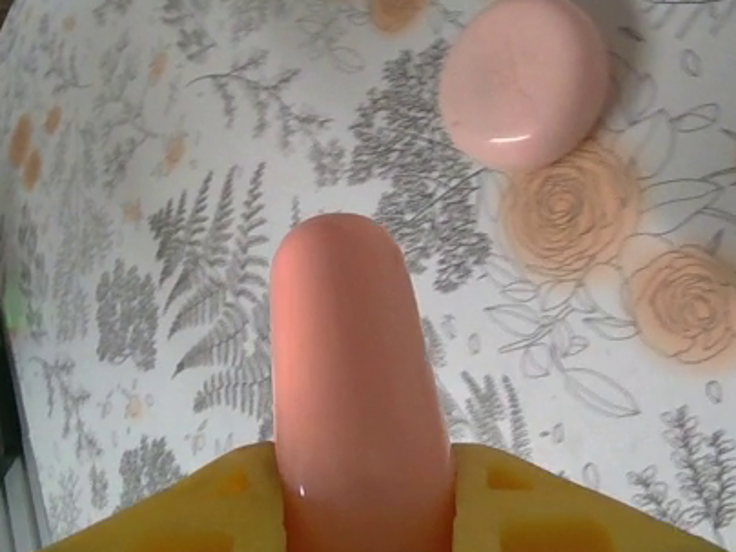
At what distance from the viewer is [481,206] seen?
0.211 meters

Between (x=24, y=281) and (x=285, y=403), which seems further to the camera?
(x=24, y=281)

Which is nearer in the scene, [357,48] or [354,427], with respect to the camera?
[354,427]

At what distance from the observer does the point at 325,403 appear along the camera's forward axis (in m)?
0.084

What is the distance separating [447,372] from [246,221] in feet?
0.390

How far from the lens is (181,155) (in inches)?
13.22

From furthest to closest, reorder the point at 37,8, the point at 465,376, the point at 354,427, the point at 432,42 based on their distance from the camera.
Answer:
the point at 37,8, the point at 432,42, the point at 465,376, the point at 354,427

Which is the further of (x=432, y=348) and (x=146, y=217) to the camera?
(x=146, y=217)

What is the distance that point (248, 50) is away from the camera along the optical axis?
0.308 meters

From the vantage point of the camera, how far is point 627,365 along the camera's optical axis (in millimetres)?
176

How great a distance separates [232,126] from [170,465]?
148 millimetres

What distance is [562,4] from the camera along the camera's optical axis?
0.180 m

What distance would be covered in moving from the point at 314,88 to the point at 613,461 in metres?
0.173

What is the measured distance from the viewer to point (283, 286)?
101 millimetres

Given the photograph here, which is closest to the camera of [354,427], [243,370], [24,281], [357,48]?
[354,427]

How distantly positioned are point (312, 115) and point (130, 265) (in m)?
0.141

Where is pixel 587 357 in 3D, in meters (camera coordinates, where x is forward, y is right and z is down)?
(0.183, 0.056, 0.021)

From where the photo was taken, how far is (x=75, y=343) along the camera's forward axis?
15.19 inches

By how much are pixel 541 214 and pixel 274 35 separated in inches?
6.20

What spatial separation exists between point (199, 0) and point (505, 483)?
1.060ft

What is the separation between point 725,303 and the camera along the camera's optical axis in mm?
162

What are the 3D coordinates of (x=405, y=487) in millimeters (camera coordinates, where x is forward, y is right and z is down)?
(77, 4, 22)

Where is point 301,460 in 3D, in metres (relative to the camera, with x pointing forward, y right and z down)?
(0.080, -0.007, 0.020)
